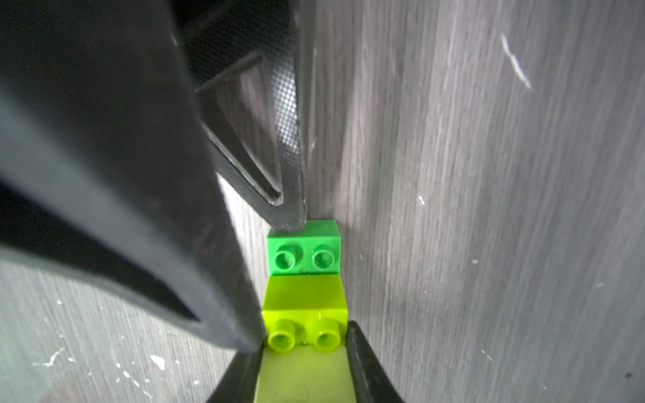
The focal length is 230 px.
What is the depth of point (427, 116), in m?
0.097
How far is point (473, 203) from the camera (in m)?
0.105
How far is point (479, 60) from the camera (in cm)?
9.0
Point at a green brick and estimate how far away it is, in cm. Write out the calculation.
Pixel: (305, 252)
Endpoints: (267, 248), (340, 246)
Span in the image = sqrt((340 - 267)**2 + (248 - 246)**2) = 73 px
True span ~ 3.1 cm
Depth = focal length * true span / span in the image = 230 * 3.1 / 73 = 9.8 cm
